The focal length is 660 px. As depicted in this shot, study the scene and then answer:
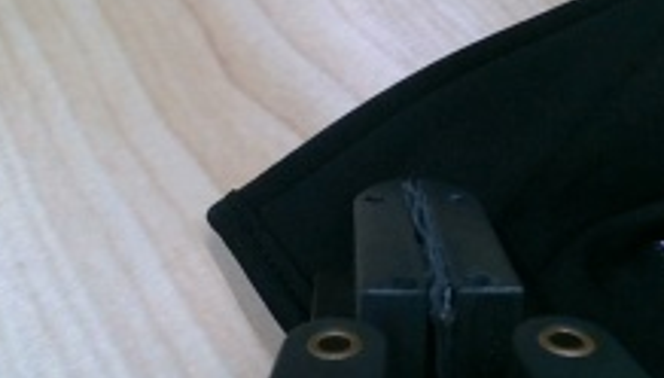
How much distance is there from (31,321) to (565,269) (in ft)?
0.293

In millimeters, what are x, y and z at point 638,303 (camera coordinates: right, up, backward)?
(44, -16, -94)

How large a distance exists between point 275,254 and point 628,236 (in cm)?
5.3

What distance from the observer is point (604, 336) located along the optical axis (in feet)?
0.222

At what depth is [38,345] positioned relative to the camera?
0.375 feet

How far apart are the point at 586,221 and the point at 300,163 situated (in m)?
0.046

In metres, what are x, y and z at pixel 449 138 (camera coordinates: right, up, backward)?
(0.020, 0.008, -0.110)

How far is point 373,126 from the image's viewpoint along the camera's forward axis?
4.40 inches

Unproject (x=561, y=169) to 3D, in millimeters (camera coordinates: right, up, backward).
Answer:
(36, 3, -103)

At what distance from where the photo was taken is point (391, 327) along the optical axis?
0.074 m

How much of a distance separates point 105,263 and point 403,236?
0.061 meters

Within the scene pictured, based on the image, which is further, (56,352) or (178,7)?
(178,7)

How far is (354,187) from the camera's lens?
0.105 m

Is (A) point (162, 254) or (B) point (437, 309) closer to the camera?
(B) point (437, 309)

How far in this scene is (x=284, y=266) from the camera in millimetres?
99

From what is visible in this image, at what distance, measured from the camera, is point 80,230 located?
0.123 m

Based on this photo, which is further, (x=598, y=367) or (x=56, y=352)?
(x=56, y=352)

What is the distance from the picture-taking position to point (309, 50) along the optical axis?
0.451ft

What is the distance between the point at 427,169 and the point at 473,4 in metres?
0.051

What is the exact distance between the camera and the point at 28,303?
11.8cm

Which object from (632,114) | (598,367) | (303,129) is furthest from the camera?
(303,129)

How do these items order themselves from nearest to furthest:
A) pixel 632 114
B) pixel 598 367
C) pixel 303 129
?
1. pixel 598 367
2. pixel 632 114
3. pixel 303 129

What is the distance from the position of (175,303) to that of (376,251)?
0.049m
